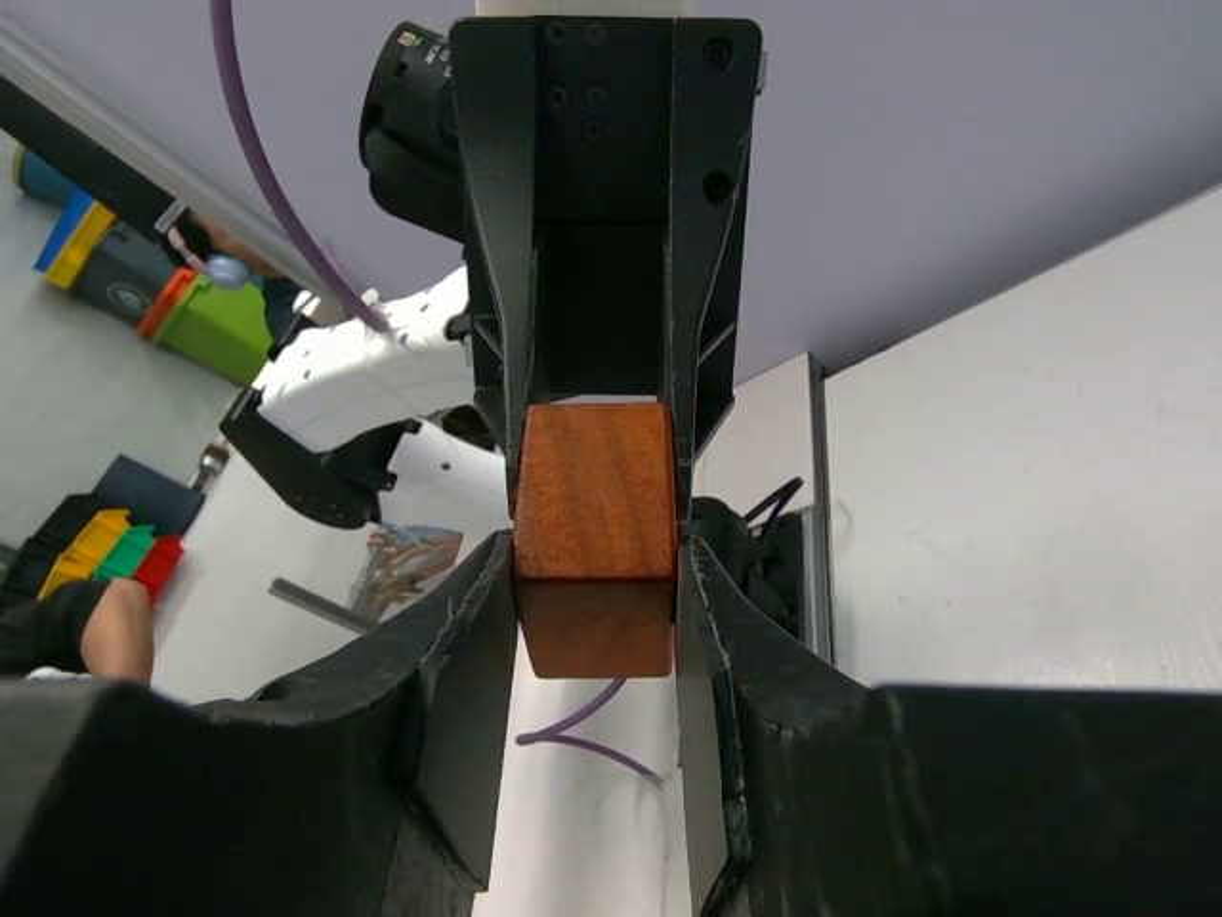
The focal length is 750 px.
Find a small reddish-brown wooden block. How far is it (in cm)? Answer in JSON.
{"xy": [596, 539], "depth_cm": 13.3}
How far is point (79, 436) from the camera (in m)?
2.457
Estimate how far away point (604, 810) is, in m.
0.647
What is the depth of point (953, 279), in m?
0.689
